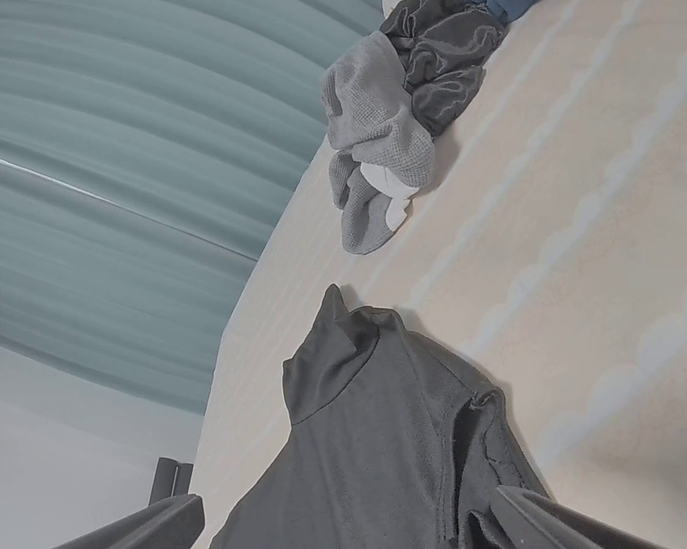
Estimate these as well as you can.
**Question:** Between the point at <53, 326> and the point at <434, 231>, which is further from where the shot was taken? Answer in a sentence.
**Answer:** Of the point at <434, 231> and the point at <53, 326>, the more distant from the viewpoint is the point at <53, 326>.

**Question:** what depth is the point at <154, 177> at
Answer in a sentence.
**Answer:** The range from the camera to the point at <154, 177> is 1.27 metres.

**Question:** What is the depth value of the point at <427, 283>? Answer in a sentence.
**Answer:** From the lens, the point at <427, 283> is about 0.25 metres away.

**Question:** distance camera the point at <418, 264>
Answer in a sentence.
**Answer:** The z-distance from the camera to the point at <418, 264> is 0.28 metres.

